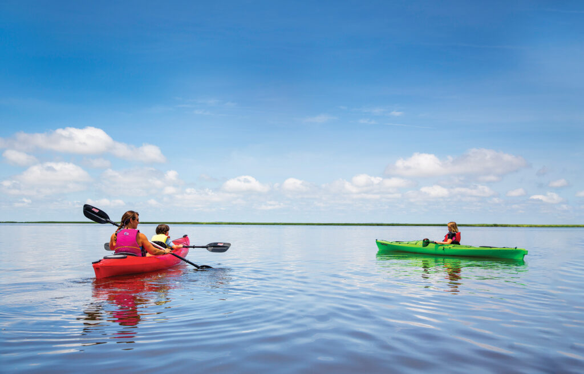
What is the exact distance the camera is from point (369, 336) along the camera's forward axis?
6.29 m

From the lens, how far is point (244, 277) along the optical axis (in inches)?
532

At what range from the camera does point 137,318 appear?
24.0 feet

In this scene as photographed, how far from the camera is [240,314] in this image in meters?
7.71

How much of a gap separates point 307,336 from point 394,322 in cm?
202

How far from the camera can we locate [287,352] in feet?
17.8

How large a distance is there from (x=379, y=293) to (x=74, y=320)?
24.4 ft

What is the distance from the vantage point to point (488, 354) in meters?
5.44

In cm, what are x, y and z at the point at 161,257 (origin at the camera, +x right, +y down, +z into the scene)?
(-523, 280, 1470)

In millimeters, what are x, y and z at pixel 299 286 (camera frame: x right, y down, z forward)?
(244, 3146, 11664)

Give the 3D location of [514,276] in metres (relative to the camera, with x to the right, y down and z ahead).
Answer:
(8.71, 3.48, 14.40)

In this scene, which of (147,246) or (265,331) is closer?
(265,331)

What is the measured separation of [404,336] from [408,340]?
8.8 inches

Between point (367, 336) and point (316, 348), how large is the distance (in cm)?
113

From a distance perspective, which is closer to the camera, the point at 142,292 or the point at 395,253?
the point at 142,292

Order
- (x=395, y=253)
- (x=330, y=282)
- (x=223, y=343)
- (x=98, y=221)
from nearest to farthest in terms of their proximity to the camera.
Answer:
(x=223, y=343) < (x=330, y=282) < (x=98, y=221) < (x=395, y=253)

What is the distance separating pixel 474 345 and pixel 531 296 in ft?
19.4

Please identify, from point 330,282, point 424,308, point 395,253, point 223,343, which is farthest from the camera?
point 395,253

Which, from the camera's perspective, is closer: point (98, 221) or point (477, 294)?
point (477, 294)

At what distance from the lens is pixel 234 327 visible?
22.1ft

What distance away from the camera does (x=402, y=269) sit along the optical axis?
16453mm

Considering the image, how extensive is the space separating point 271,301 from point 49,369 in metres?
5.17

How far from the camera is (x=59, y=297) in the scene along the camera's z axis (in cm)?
941
